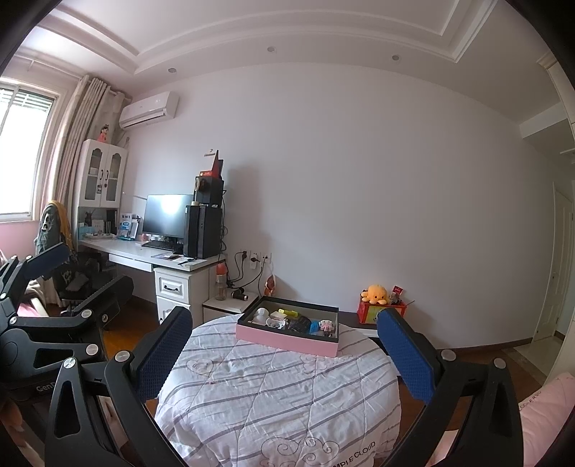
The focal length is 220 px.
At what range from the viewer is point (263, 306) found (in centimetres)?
77.3

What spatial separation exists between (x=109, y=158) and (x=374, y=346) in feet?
8.858

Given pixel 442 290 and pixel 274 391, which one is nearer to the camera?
pixel 274 391

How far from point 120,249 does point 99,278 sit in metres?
0.458

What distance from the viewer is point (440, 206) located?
4.695 ft

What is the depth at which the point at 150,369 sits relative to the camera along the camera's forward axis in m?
0.065

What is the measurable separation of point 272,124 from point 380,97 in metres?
0.979

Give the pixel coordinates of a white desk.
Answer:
(144,253)

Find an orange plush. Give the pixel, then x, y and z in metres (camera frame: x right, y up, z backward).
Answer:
(376,295), at (0.631, -0.331, -1.382)

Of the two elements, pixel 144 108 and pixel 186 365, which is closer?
pixel 186 365

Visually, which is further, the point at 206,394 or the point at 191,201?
the point at 191,201

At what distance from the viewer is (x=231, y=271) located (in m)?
1.745

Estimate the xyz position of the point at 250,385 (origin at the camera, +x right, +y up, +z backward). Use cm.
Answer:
(-6.6, -28.4, -38.2)

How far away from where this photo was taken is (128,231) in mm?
1886

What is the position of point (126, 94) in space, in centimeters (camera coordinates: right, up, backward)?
(-200.4, 194.7, -178.7)

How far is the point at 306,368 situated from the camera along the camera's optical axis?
1.518ft

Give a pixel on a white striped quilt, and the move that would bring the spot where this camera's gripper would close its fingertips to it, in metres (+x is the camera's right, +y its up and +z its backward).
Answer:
(280, 395), offset (-0.005, -0.256, -0.233)

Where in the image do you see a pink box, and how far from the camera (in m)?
(288, 341), 0.540 m

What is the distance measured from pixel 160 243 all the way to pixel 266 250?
0.944 metres

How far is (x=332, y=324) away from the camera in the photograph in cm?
68.2

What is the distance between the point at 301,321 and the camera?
666 mm

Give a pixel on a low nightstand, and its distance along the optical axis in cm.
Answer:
(230, 304), 146.6 cm
